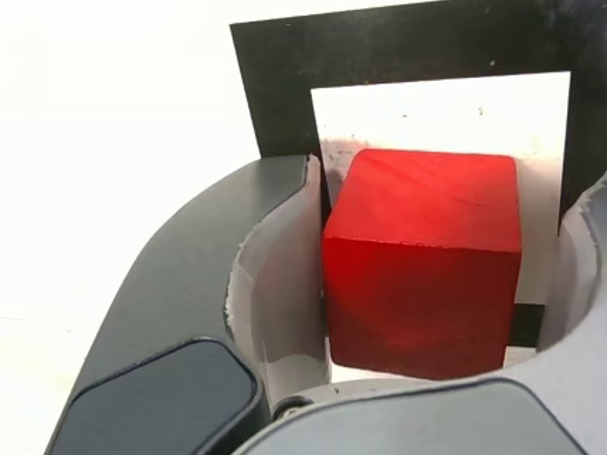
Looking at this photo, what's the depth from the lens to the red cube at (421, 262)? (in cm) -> It's roughly 11.1 cm from the lens.
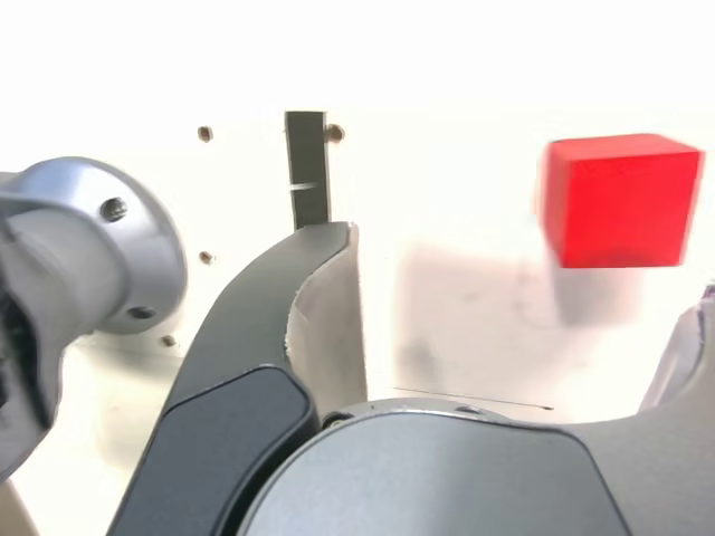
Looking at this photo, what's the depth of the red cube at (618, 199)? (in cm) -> It's roughly 14.7 cm from the lens.
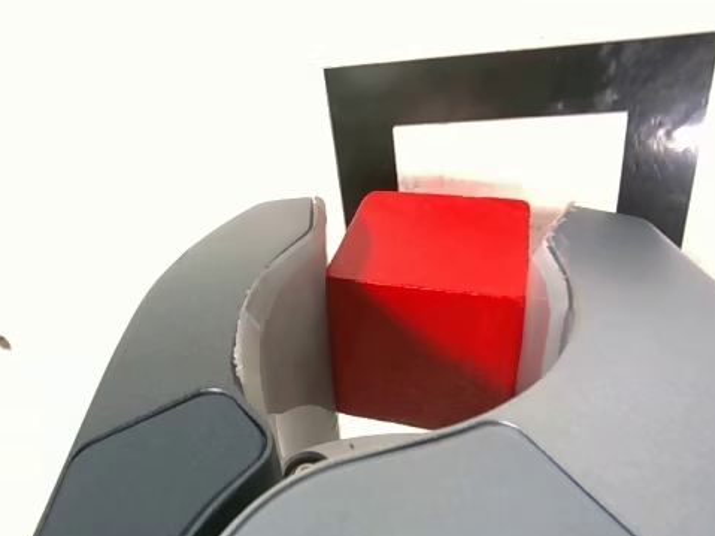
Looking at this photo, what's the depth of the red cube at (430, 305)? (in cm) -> It's roughly 11.3 cm from the lens.
